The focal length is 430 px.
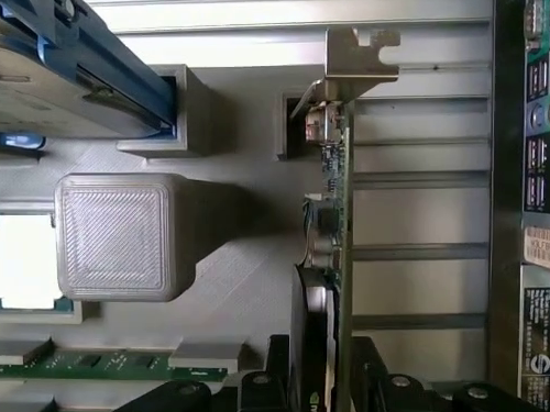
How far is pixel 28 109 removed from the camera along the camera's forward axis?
16.4 centimetres

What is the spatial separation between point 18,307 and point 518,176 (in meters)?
0.27

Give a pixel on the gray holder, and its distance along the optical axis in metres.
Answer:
[238, 290], 0.236 metres

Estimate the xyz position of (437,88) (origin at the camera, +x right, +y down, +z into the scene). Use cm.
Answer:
(8.8, -6.3, 23.4)

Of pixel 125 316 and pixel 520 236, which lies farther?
pixel 125 316

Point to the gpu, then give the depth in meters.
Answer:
[333, 224], 0.160 meters

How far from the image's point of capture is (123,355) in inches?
9.23

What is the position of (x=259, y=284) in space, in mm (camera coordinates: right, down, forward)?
(-9, 43, 235)

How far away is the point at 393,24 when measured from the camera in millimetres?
235

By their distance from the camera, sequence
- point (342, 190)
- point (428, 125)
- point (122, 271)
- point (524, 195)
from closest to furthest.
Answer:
point (122, 271) < point (342, 190) < point (524, 195) < point (428, 125)

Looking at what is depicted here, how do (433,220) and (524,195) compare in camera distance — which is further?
(433,220)

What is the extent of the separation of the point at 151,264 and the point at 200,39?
0.18 m

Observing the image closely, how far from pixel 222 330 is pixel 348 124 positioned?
14.1cm

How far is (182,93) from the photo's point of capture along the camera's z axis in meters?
0.20

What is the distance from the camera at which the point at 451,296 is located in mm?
235

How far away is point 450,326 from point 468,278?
0.094 ft

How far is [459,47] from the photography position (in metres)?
0.23

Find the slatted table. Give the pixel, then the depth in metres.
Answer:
[419, 213], 0.236 metres

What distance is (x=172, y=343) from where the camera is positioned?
238mm

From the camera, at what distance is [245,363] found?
23.4 centimetres
